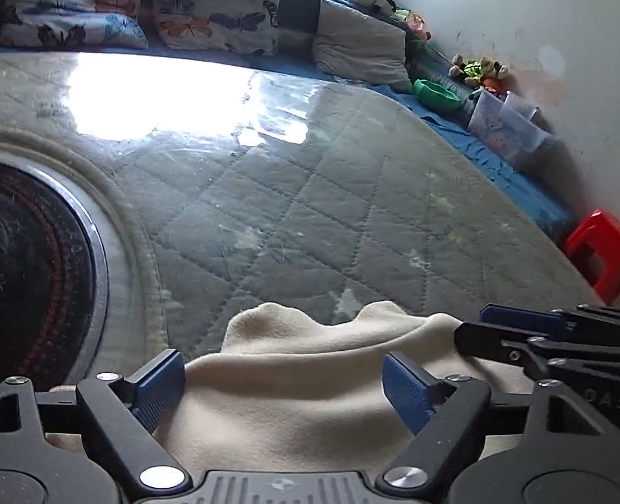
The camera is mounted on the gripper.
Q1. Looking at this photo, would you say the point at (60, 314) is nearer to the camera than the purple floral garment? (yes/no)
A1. Not found.

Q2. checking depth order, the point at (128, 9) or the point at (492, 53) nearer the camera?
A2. The point at (128, 9).

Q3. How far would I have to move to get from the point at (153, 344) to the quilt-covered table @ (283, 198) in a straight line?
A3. Roughly 0.155 metres.

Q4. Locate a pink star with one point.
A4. Not in frame.

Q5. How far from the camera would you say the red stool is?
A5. Roughly 1.359 metres.

